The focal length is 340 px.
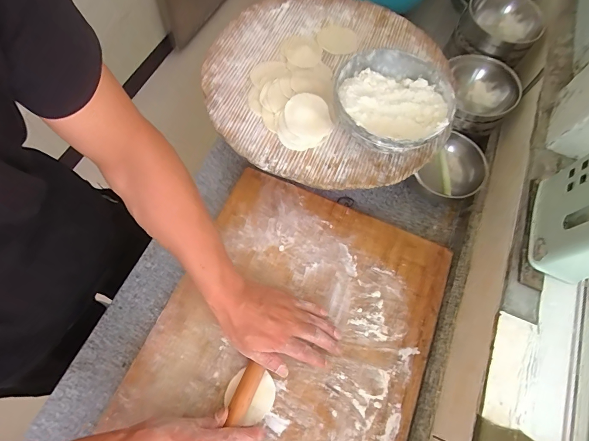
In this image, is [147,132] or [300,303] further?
[300,303]

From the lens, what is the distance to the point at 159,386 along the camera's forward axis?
1.548ft

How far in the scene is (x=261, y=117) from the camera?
54.1 cm

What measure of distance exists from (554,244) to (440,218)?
23.0 centimetres

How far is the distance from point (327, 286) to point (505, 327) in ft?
0.795

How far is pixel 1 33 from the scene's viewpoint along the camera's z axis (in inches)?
8.33

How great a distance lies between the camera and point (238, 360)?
491mm

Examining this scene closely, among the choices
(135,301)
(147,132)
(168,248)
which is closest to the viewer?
(147,132)

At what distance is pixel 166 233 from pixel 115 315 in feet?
0.709

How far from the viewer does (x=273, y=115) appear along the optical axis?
53.9 centimetres

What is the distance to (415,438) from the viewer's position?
46.0cm

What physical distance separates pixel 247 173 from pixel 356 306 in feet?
0.976

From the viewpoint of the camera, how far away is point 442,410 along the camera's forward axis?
1.517ft

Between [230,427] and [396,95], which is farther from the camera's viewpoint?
[396,95]

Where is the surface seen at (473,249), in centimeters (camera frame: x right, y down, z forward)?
(29.2, 4.7, 55.6)

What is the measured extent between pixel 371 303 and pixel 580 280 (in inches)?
10.38

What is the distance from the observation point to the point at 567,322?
41.3 centimetres

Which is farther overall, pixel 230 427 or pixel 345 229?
pixel 345 229

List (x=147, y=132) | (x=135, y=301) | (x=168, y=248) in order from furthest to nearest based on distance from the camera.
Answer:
(x=135, y=301) → (x=168, y=248) → (x=147, y=132)

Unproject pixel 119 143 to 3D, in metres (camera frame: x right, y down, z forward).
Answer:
(-0.172, -0.076, 0.334)

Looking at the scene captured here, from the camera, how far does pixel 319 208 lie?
1.955 ft

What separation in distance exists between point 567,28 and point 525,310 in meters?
0.542

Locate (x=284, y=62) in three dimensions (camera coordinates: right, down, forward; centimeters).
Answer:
(-1.7, -27.3, 58.7)
